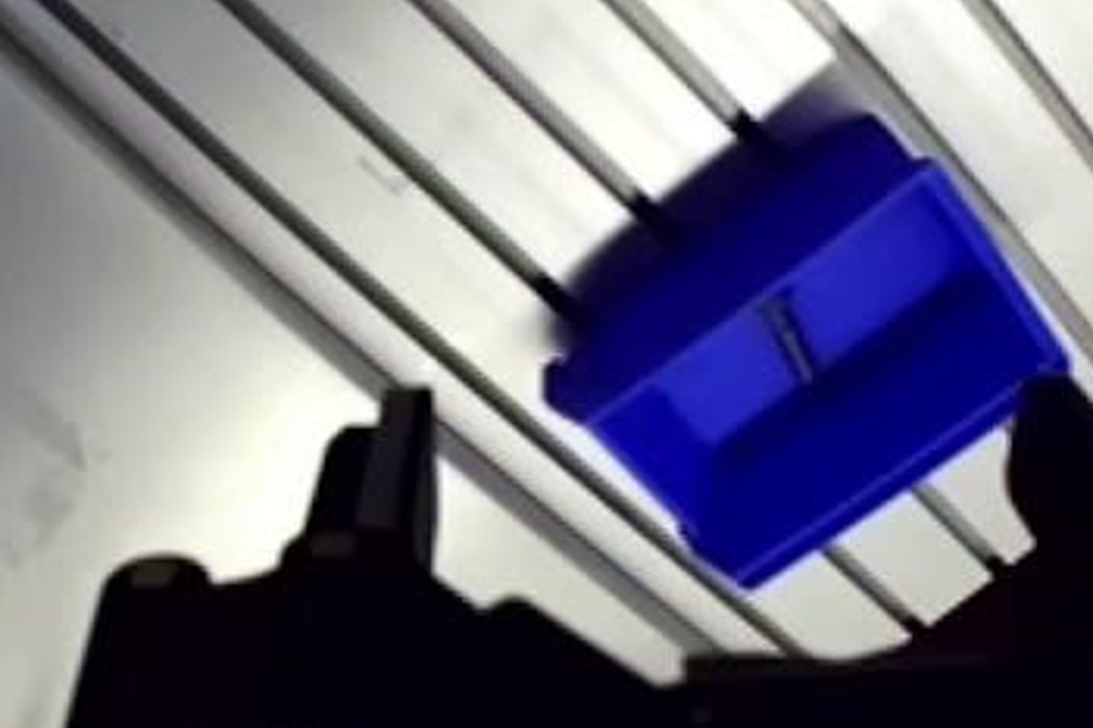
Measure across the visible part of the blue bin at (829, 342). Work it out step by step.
True span ≈ 12.0 cm
Edges: (707, 237), (900, 491)
Span in pixels = √((900 - 707)² + (491 - 237)²) = 319 px
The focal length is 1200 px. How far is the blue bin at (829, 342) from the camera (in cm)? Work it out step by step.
Depth = focal length × true span / span in pixels = 1200 × 12.0 / 319 = 45.1 cm
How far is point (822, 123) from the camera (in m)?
0.44
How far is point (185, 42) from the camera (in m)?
0.44
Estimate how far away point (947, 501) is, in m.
0.51
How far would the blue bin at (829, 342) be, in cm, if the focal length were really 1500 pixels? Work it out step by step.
Depth = focal length × true span / span in pixels = 1500 × 12.0 / 319 = 56.4 cm
